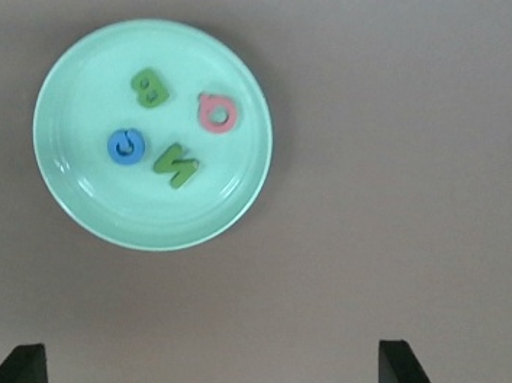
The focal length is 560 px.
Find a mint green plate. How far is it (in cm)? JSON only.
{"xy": [128, 203], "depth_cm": 50.1}
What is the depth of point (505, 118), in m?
0.48
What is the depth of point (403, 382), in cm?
12.5
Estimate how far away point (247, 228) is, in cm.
51.5
